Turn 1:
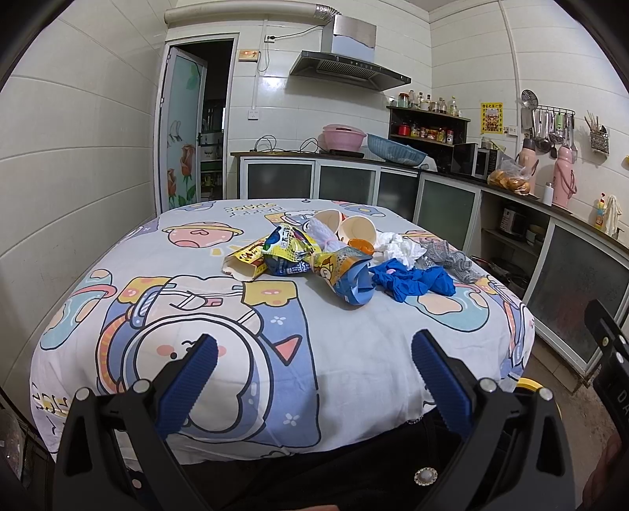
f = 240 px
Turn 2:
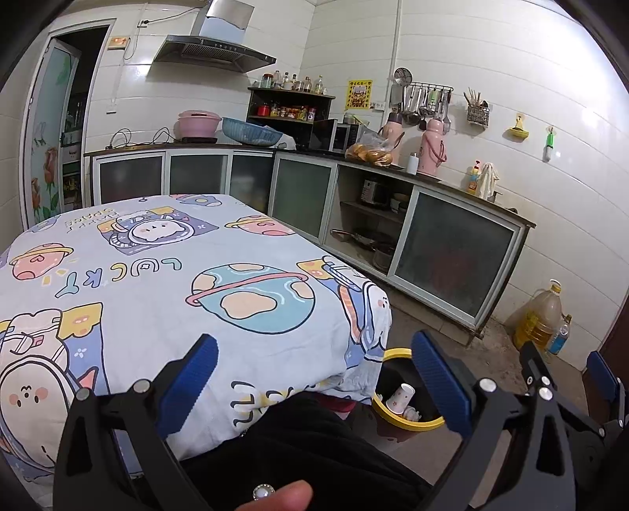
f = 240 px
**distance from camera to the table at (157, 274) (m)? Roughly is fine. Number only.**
0.3

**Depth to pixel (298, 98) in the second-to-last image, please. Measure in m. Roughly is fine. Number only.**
1.8

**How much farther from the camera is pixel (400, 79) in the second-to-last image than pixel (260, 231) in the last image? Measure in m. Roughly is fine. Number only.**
0.9

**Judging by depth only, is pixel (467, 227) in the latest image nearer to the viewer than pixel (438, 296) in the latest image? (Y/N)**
Y

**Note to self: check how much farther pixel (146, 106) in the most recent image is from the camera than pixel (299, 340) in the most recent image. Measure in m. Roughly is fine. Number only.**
1.0

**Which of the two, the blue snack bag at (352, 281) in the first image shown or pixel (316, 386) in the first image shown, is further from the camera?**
blue snack bag at (352, 281) in the first image shown

